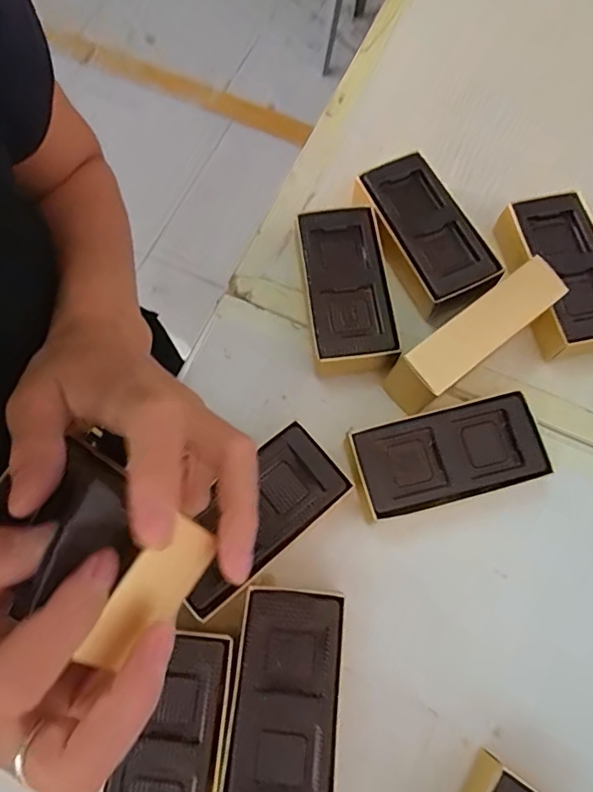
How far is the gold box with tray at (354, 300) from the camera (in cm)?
35.6
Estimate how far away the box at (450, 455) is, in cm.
32.1
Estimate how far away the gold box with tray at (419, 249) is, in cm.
37.0
